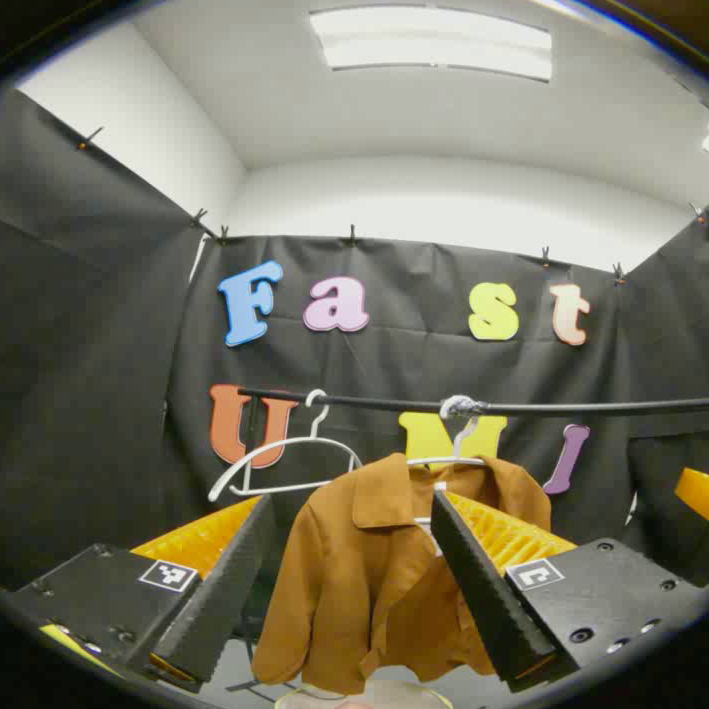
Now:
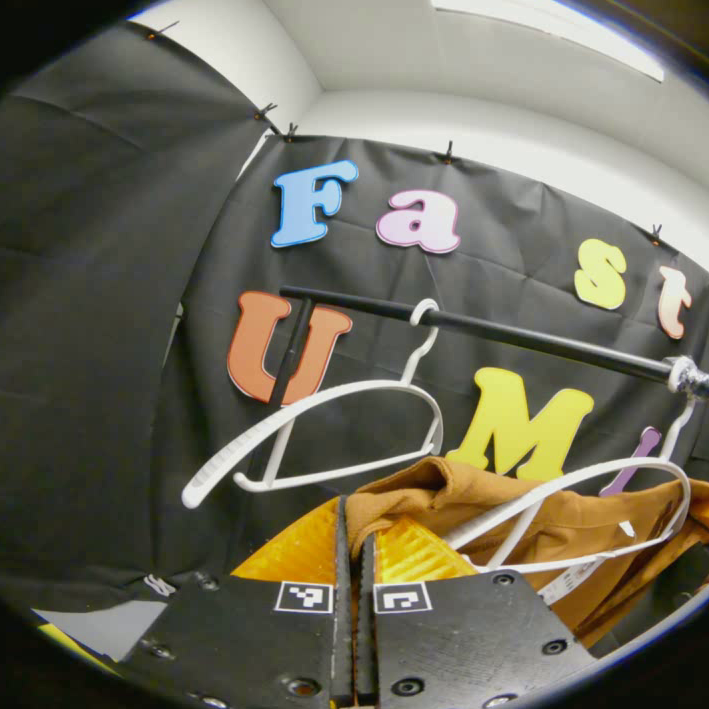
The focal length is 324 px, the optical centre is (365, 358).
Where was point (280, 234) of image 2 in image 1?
[231, 334]
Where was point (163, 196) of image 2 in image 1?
[134, 312]
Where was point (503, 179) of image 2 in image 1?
[398, 250]
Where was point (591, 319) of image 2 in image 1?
[490, 352]
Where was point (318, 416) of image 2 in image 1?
[288, 470]
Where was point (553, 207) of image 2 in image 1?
[443, 264]
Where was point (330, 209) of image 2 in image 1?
[266, 308]
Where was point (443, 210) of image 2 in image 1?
[353, 292]
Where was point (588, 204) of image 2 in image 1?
[475, 250]
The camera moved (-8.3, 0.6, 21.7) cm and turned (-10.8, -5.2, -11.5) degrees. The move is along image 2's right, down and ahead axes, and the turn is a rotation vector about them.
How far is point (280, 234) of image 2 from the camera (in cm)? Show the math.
Same point in image 1: (231, 334)
Lens distortion: too large to triangulate
Depth by eye: about 71.4 cm
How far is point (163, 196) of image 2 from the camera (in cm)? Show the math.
Same point in image 1: (134, 312)
Lens distortion: too large to triangulate
Depth by eye: about 55.3 cm
